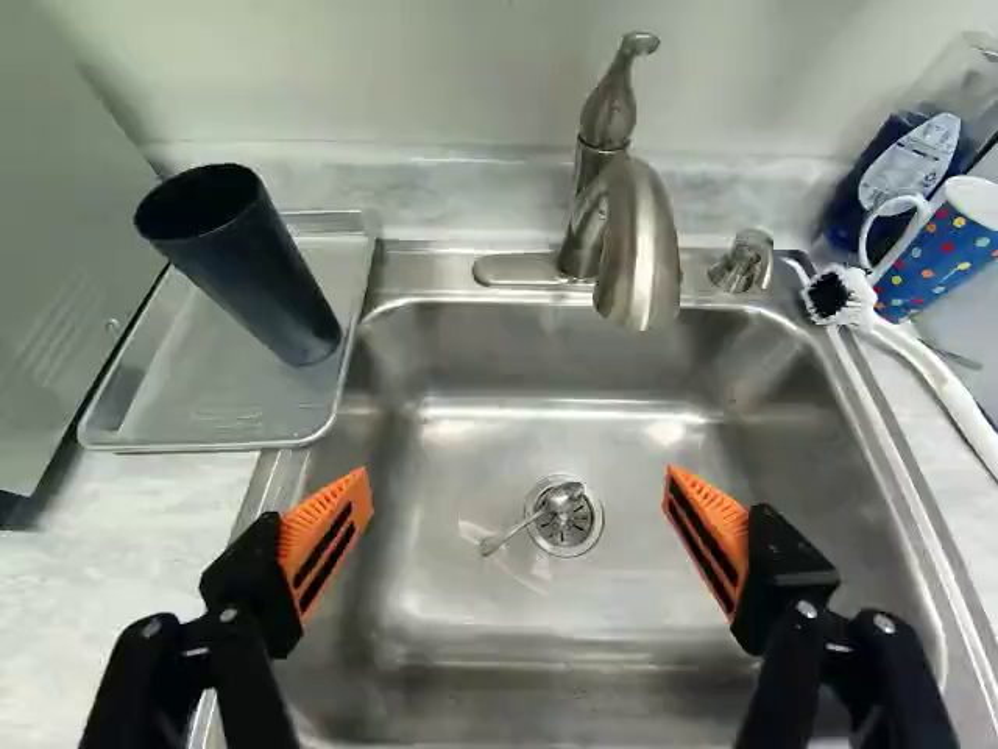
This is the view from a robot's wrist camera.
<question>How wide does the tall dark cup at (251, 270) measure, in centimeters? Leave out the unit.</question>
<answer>8.0</answer>
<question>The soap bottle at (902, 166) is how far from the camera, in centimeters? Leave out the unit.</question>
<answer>36.8</answer>
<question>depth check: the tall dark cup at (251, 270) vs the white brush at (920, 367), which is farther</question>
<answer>white brush</answer>
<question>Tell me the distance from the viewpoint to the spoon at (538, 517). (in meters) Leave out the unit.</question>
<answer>0.501</answer>
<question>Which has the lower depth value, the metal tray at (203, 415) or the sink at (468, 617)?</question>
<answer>metal tray</answer>
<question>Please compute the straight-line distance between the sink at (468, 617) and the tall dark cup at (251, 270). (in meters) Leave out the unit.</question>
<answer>0.430</answer>
